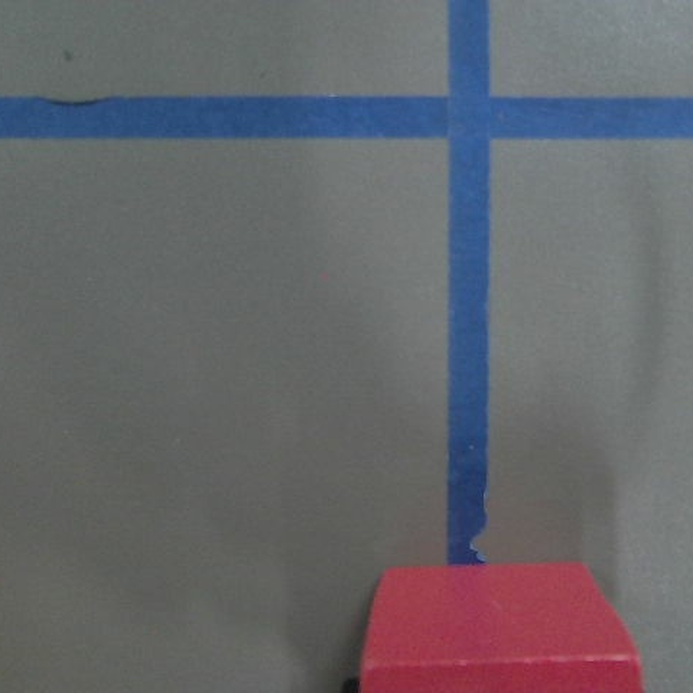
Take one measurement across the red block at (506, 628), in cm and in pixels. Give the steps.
Physical span ~ 5.1 cm
Opposite edges: (367, 628), (624, 628)
Span in pixels = 624 - 367 = 257 px
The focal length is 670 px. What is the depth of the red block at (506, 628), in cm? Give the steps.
Distance from the camera = focal length * physical span / span in pixels = 670 * 5.1 / 257 = 13.3 cm
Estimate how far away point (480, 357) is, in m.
0.167
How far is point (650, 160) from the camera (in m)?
0.165
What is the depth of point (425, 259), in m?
0.166
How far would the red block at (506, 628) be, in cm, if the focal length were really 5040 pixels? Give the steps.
Distance from the camera = focal length * physical span / span in pixels = 5040 * 5.1 / 257 = 100.0 cm
